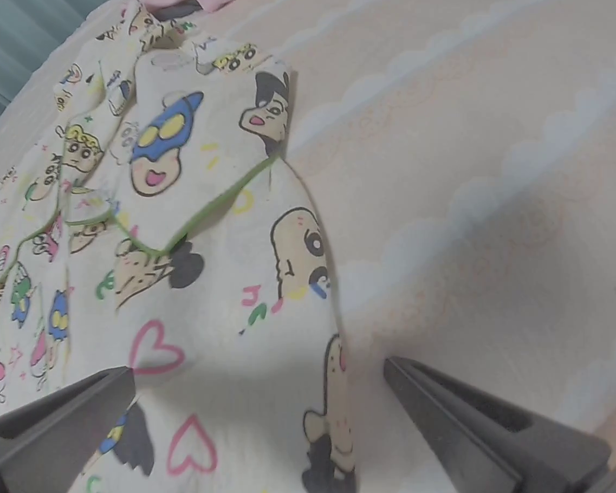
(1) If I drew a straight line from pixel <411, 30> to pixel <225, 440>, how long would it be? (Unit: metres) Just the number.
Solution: 0.221
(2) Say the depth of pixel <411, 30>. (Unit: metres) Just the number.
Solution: 0.140
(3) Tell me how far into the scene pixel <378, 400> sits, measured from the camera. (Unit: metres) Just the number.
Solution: 0.087
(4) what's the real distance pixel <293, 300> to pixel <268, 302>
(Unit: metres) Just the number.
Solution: 0.009
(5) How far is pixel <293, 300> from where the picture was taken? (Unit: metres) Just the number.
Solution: 0.093
